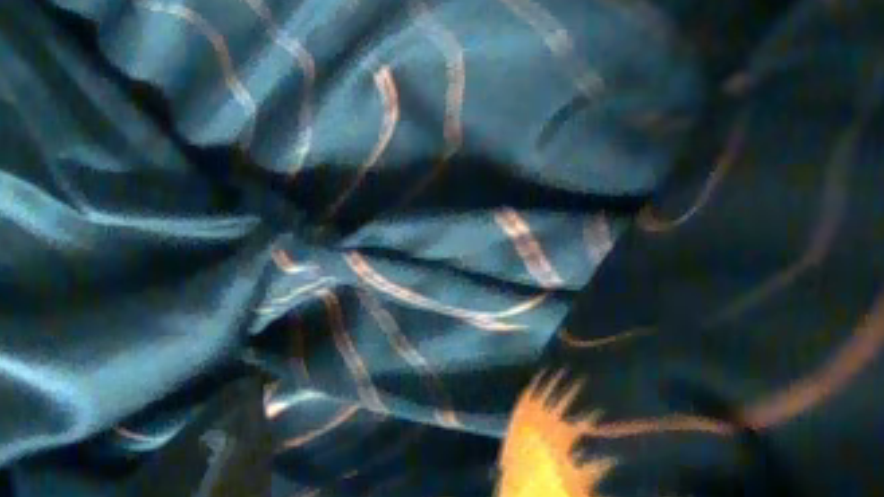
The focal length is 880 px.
How far is the jersey @ (x=122, y=132) beyond where the jaws currently end, along the gripper axis?
A) 5.4 cm
B) 13.2 cm
C) 8.4 cm
C) 8.4 cm
Hey, is the hand aimed at the jersey @ (x=122, y=132) to within about 3.1 cm?
A) Yes
B) No
B) No
